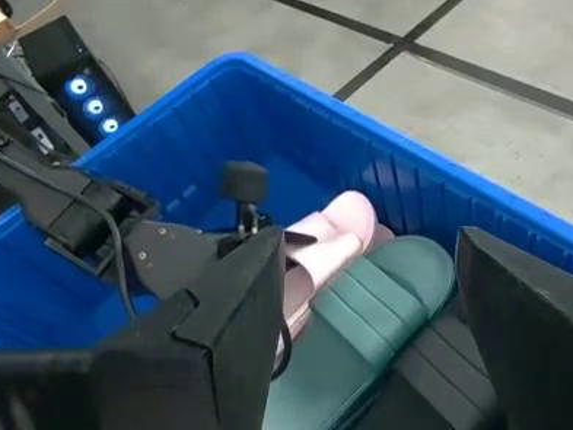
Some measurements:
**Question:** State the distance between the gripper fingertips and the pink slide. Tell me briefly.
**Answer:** Around 421 millimeters to the pink slide.

